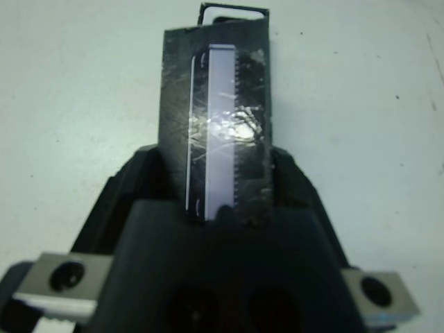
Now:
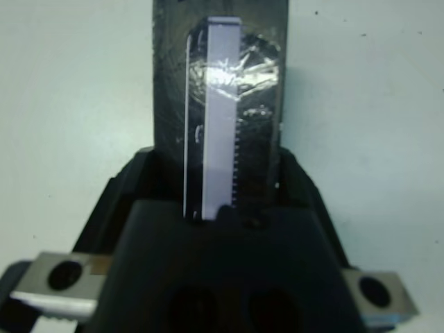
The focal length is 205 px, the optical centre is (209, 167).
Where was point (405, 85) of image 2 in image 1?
[363, 90]
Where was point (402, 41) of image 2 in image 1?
[363, 60]
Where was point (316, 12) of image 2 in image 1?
[302, 32]
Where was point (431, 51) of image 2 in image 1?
[385, 70]
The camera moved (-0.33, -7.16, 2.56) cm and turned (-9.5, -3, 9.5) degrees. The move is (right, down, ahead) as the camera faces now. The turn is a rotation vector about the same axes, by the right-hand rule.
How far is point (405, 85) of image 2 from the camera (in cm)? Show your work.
Match in image 1: (363, 90)
Lens distortion: too large to triangulate
Estimated depth ≈ 15.4 cm
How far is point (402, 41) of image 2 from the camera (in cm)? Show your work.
Match in image 1: (363, 60)
Lens distortion: too large to triangulate
Estimated depth ≈ 15.4 cm
